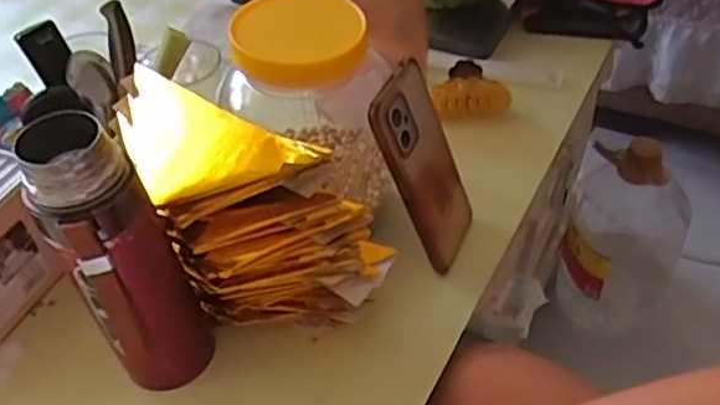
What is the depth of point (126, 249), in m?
0.42
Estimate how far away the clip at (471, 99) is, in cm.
70.5
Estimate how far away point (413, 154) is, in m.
0.54
